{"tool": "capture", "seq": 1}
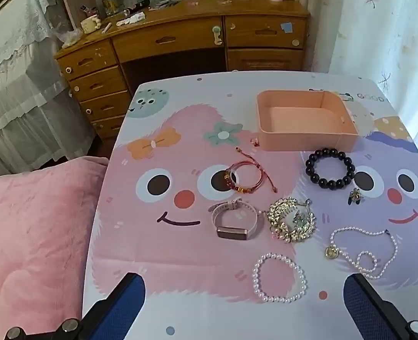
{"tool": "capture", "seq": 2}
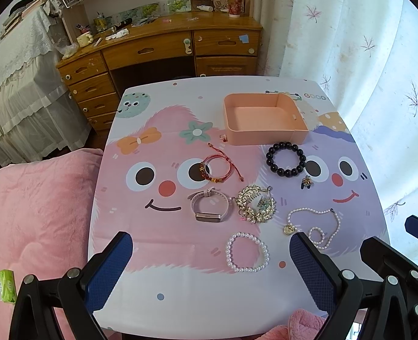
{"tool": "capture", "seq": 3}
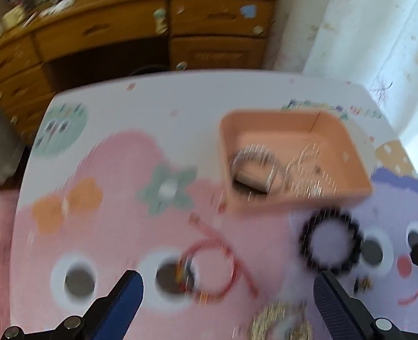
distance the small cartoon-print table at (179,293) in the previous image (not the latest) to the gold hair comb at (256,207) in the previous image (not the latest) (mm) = 201
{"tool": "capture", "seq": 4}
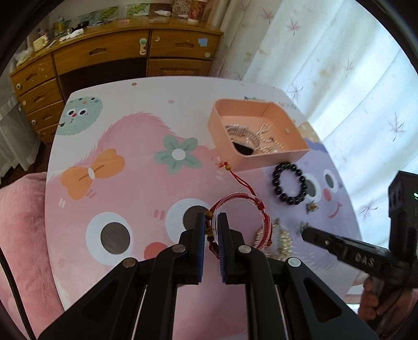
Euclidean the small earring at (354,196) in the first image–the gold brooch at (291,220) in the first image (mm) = 118
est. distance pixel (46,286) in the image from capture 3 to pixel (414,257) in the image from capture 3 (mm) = 372
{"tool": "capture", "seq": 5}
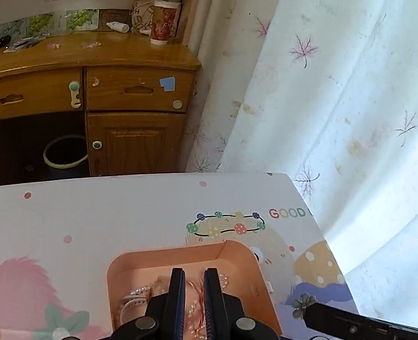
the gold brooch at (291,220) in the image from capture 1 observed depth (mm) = 325
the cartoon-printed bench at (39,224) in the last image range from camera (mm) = 278
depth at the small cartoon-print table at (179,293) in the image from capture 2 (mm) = 253
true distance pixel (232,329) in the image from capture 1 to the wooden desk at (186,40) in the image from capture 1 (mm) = 1011
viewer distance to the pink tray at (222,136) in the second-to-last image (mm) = 238
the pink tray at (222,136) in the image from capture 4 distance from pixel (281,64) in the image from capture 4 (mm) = 456
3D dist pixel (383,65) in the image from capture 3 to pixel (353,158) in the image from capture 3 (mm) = 294
